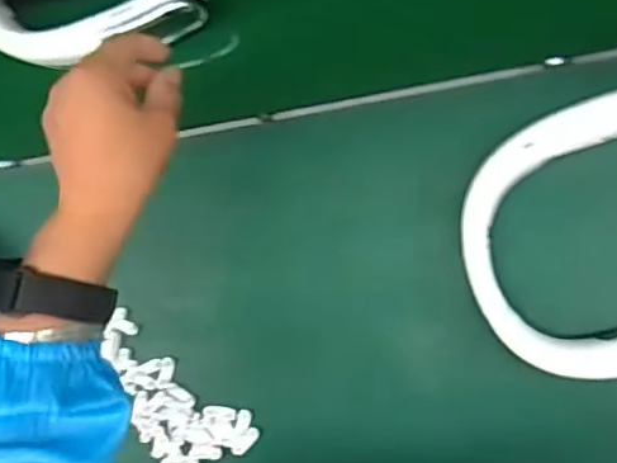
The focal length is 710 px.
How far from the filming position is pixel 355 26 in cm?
70.4

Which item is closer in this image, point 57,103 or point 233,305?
point 57,103

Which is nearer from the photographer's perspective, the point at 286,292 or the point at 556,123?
the point at 556,123

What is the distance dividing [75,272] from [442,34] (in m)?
0.437

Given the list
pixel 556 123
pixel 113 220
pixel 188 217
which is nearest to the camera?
pixel 113 220

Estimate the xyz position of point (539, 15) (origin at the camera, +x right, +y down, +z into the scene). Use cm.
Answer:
(22.1, -20.6, 66.5)

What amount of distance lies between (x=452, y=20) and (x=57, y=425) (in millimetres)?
506

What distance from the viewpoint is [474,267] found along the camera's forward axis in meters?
0.535

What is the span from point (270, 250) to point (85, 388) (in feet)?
0.965

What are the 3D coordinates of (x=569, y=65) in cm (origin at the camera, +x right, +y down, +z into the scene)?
(21.5, -13.7, 56.7)

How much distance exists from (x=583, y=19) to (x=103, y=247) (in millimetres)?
477

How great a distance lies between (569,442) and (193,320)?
1.196ft

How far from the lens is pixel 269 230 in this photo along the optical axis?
67.9cm

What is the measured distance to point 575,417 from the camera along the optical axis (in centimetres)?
61.7

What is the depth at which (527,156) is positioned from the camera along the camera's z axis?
51.5 cm

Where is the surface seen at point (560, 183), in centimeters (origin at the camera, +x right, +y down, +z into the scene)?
(21.9, -4.2, 59.6)

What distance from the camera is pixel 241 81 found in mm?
697

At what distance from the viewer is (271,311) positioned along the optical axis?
679 millimetres

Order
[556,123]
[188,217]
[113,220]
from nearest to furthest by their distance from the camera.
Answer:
[113,220] < [556,123] < [188,217]

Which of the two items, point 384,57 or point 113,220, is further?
point 384,57

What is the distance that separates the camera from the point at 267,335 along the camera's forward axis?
2.220 ft

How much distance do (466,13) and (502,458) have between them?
42.6cm

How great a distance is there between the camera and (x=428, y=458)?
64.2 centimetres
